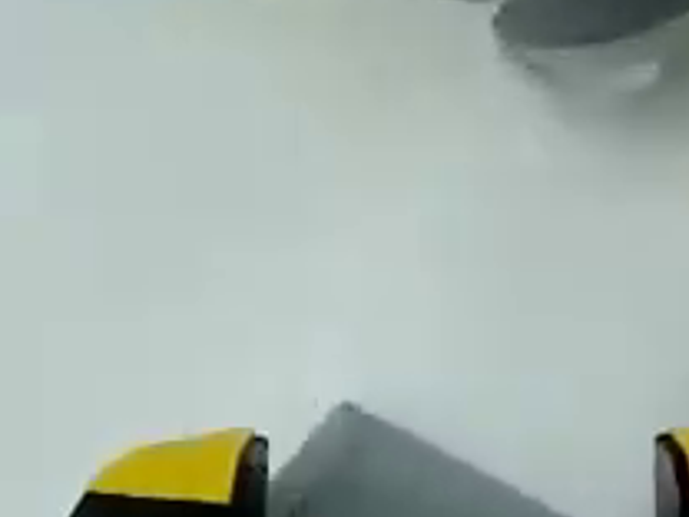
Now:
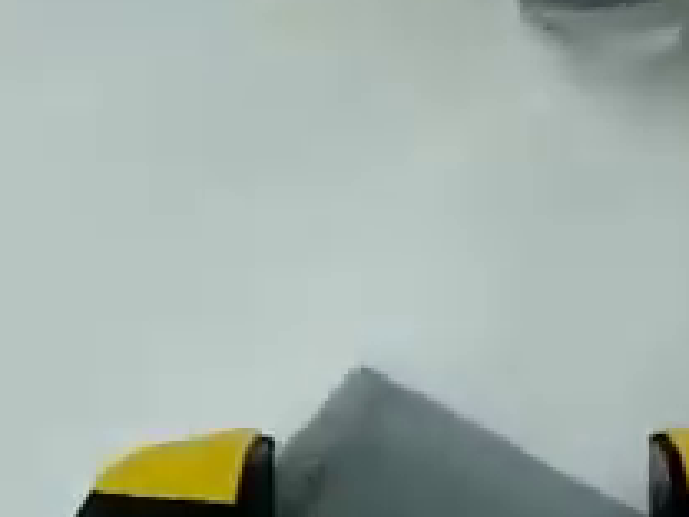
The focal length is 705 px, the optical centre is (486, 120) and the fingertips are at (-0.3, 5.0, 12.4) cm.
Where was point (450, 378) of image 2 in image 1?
[435, 414]
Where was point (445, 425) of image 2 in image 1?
[429, 462]
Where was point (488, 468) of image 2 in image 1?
[473, 503]
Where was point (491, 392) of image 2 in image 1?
[477, 426]
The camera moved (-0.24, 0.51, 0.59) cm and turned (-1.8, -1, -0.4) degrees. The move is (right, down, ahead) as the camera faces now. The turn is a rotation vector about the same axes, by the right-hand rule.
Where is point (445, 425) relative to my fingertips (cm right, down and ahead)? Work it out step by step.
In image 1: (429, 462)
Lens distortion: too large to triangulate
Depth by eye ~ 13.9 cm
Right of the camera ~ -0.9 cm
Down from the camera ~ 6.5 cm
From the fingertips = (right, down, depth) - fingertips = (-0.9, 6.5, 13.9) - (-0.3, 5.0, 12.4) = (-0.6, 1.5, 1.5) cm
Between the fingers? maybe
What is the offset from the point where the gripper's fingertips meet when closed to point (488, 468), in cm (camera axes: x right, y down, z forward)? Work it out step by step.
In image 1: (473, 503)
Lens distortion: too large to triangulate
Depth by eye ~ 13.3 cm
Right of the camera ~ 0.0 cm
Down from the camera ~ 7.2 cm
From the fingertips = (right, down, depth) - fingertips = (0.0, 7.2, 13.3) - (-0.3, 5.0, 12.4) = (0.3, 2.2, 0.9) cm
Between the fingers? no
